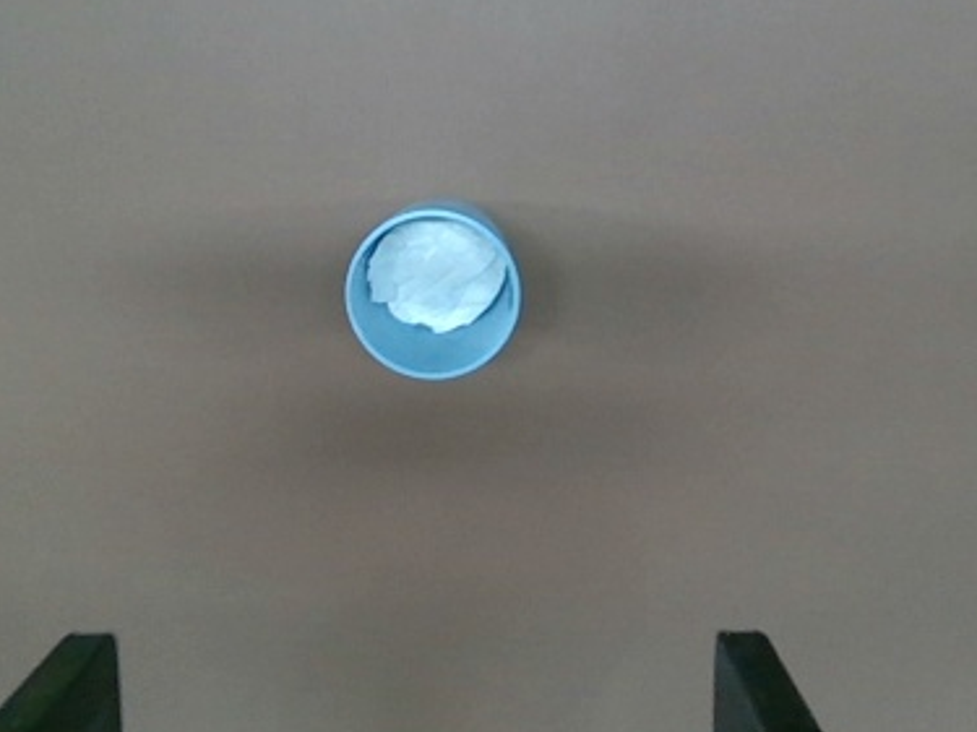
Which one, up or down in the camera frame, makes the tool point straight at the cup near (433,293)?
up
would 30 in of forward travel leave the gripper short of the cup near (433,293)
no
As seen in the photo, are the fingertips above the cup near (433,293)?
no
